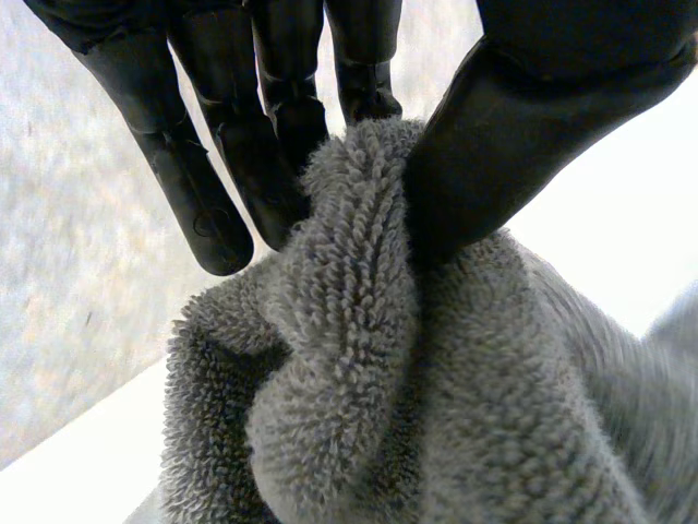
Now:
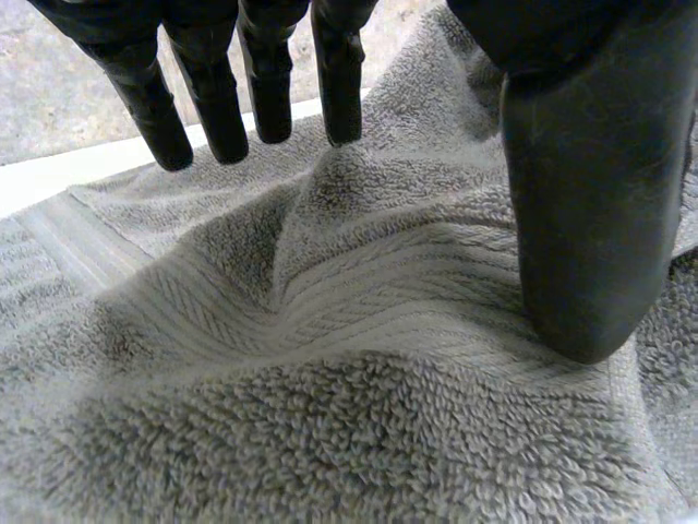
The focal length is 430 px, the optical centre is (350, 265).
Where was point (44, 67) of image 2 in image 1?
[137, 285]
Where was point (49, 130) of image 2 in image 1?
[153, 339]
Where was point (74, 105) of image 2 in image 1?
[169, 308]
